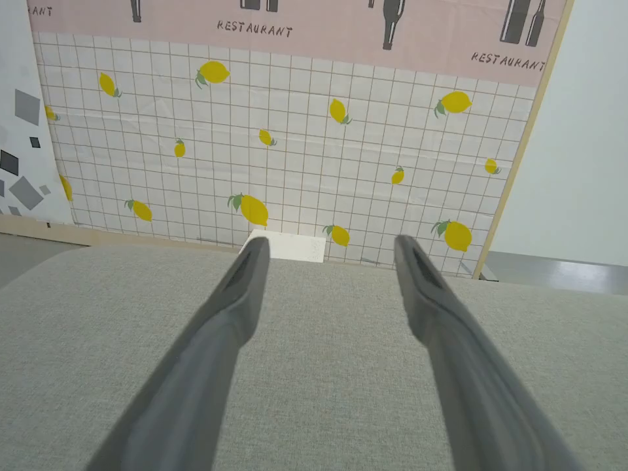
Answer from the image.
Estimate, in the real 3D scene, the distance from point (414,141) to point (523,167). Answer in cm. Round it.
It comes to 43cm.

From the camera's point of view, which is nearer: point (518,231) or point (414,141)?
The nearer one is point (414,141).

So how far away from us is point (523,167) in this picture? Answer in cm. Round it.
About 97cm from the camera.

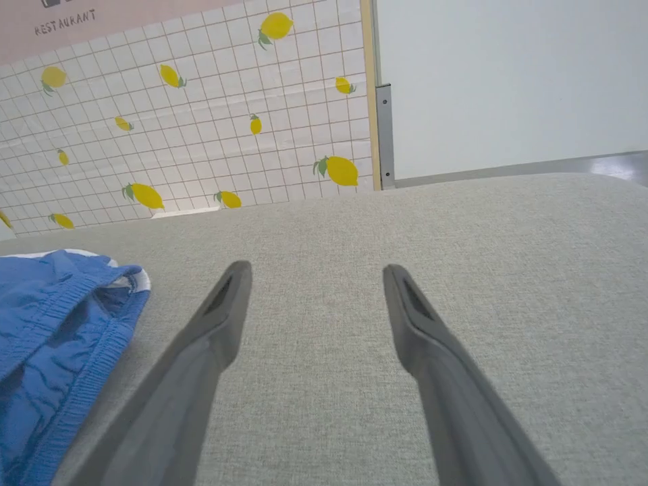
Estimate, in the real 3D scene, the distance from point (179,202) to point (69,320). Answer in cm. Round it.
It comes to 83cm.

From the camera's point of view, which is nearer: point (69,320) or point (225,313)?
The nearer one is point (225,313).

So how far away from us is point (210,327) in this picture? Answer in cm. Round it.
About 8cm from the camera.

